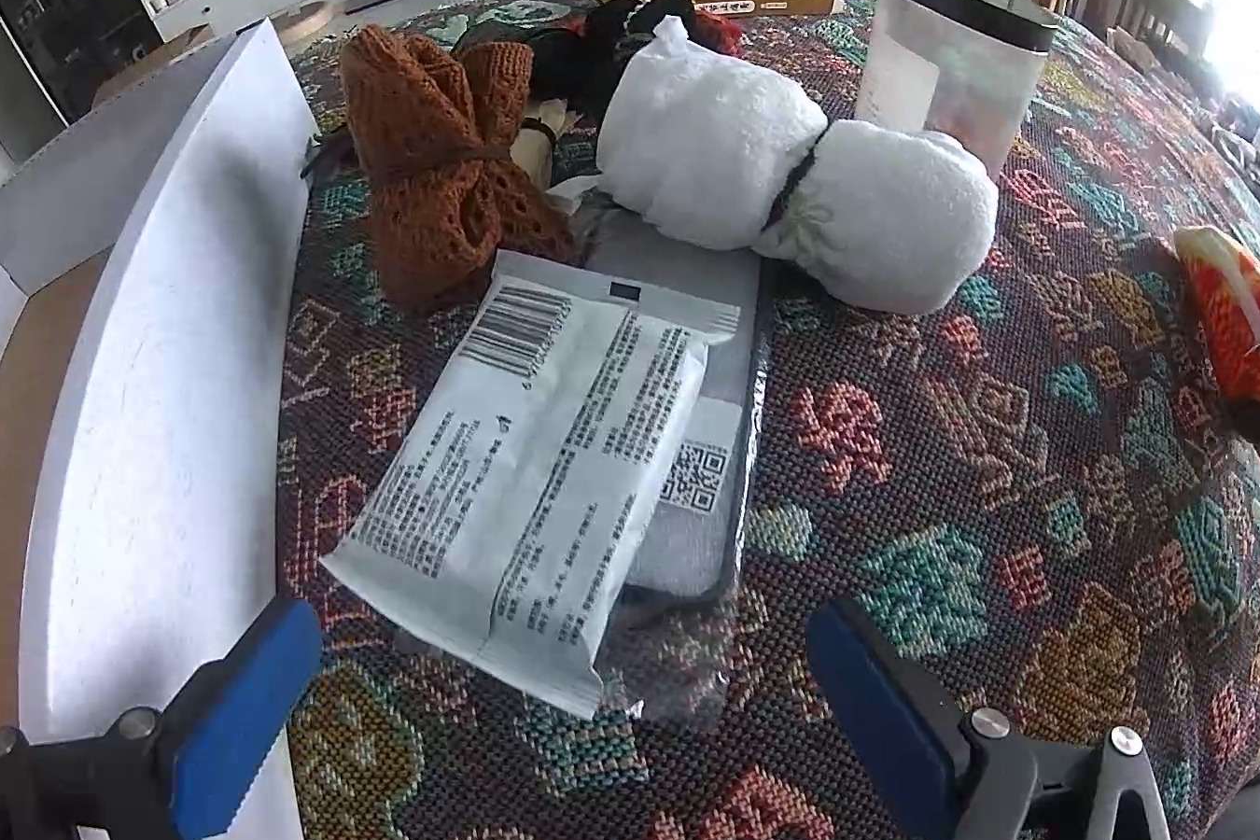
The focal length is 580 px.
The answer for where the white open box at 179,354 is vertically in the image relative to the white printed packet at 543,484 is up.
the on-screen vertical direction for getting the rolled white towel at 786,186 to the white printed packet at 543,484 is down
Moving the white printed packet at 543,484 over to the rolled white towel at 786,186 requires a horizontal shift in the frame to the right.
